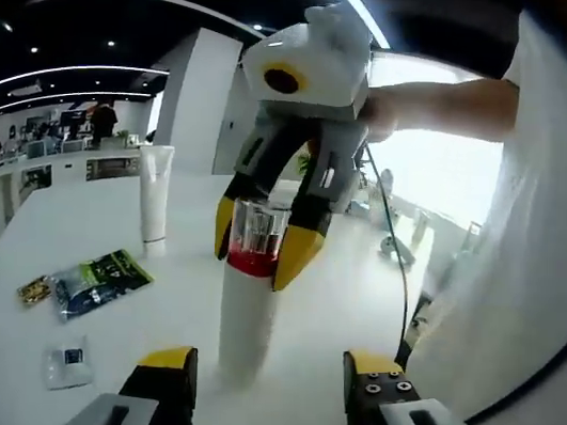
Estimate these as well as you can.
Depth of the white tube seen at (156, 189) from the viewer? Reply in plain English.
Around 30.8 cm.
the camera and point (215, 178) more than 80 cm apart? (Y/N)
Y.
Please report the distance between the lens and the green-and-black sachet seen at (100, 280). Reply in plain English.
The green-and-black sachet seen at (100, 280) sits about 23.6 cm away.
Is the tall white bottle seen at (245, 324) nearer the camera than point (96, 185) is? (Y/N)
Y.
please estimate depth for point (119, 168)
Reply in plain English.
That's 259.6 cm.
